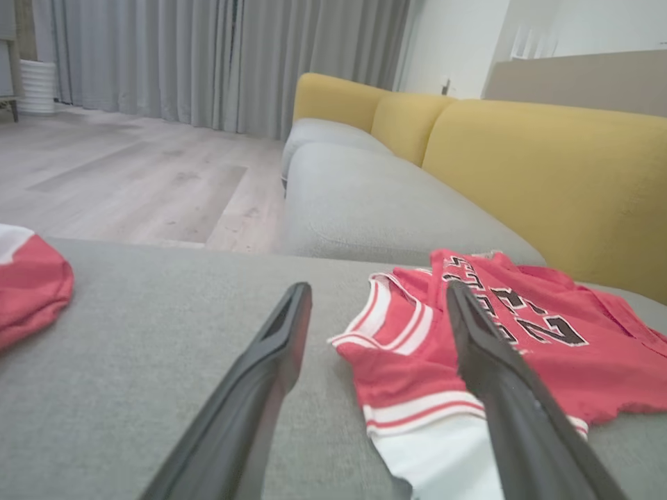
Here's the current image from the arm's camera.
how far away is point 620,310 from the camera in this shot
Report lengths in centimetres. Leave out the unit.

36.0

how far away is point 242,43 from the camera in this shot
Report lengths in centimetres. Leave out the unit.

319.3

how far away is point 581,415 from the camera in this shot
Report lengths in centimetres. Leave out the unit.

20.9

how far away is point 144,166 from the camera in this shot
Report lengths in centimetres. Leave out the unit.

195.2

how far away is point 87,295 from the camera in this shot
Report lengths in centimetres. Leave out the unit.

29.1

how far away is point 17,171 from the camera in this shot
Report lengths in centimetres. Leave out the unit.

157.6

